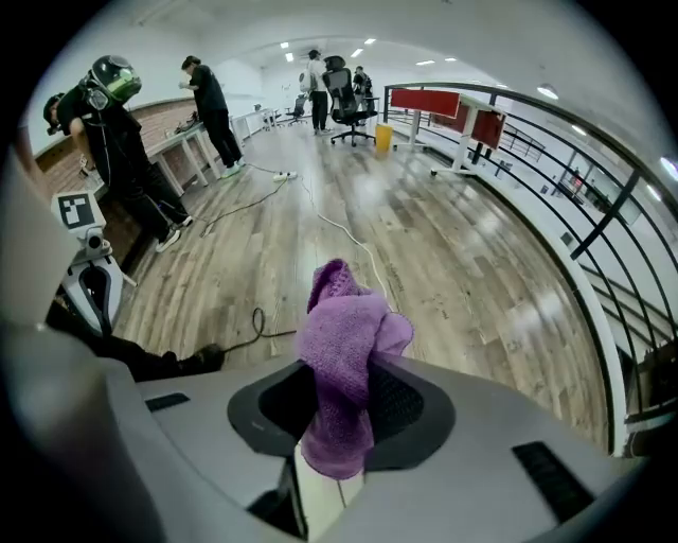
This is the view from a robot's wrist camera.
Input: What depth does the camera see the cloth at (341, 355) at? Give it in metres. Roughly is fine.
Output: 0.07 m.
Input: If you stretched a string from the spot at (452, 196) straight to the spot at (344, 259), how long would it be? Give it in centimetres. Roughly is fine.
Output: 104 cm.
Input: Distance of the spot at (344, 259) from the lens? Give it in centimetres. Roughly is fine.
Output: 73 cm.
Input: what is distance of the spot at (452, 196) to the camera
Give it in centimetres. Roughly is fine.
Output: 103 cm.
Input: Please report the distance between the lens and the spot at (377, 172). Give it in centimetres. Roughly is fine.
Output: 128 cm.
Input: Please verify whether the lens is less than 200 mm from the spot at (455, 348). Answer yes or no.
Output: No.
